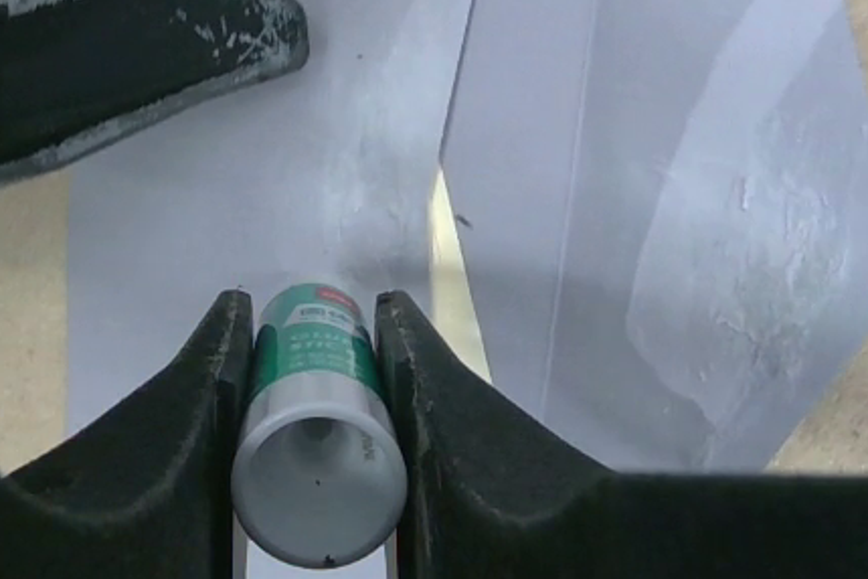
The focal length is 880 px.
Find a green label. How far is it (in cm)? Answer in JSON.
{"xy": [314, 339], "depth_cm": 12.4}
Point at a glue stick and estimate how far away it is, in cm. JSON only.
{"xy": [320, 468], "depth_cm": 10.4}
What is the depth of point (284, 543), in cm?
10.3
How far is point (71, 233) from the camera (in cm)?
20.3
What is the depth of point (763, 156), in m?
0.172
